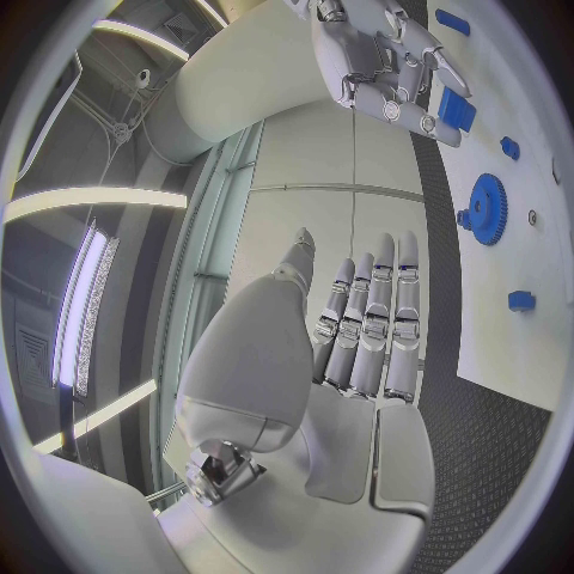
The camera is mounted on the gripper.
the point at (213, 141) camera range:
1.39 m.
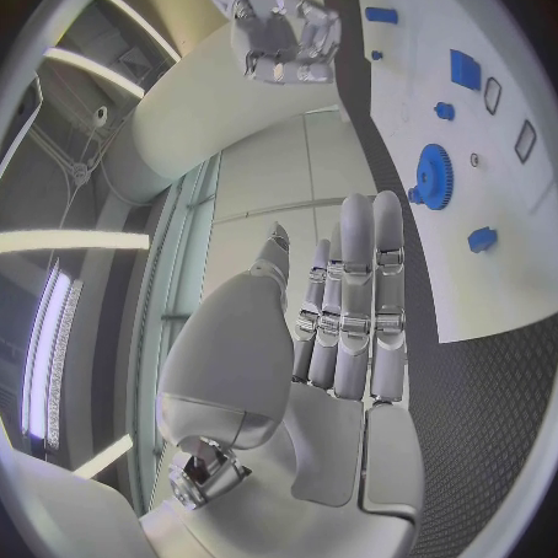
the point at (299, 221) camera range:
1.12 m.
